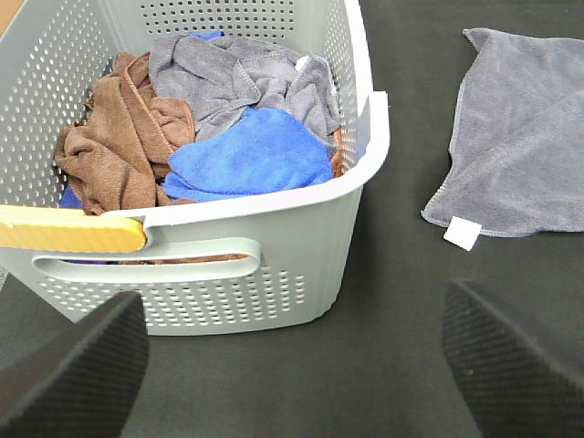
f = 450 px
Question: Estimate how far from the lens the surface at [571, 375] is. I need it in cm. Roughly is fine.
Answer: about 7 centimeters

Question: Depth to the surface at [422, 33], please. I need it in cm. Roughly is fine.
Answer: about 60 centimeters

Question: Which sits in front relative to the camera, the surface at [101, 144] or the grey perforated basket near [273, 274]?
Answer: the grey perforated basket near [273, 274]

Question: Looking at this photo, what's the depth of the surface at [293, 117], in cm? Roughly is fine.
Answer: about 43 centimeters

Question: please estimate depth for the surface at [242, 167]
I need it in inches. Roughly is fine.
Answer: about 15 inches

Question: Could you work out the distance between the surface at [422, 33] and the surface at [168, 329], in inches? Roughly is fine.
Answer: about 19 inches

